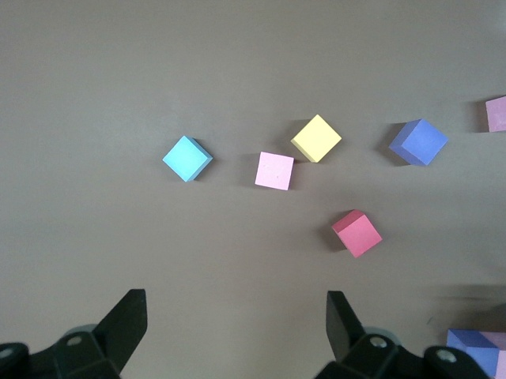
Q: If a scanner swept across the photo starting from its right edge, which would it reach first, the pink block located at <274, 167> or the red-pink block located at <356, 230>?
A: the red-pink block
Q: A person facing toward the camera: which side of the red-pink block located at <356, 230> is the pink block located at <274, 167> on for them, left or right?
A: right
